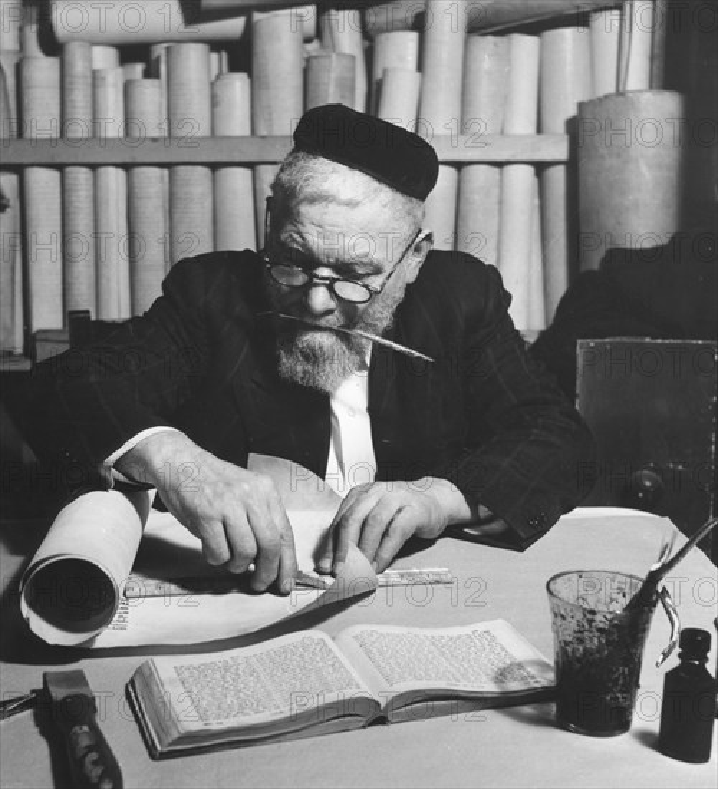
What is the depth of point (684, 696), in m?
0.86
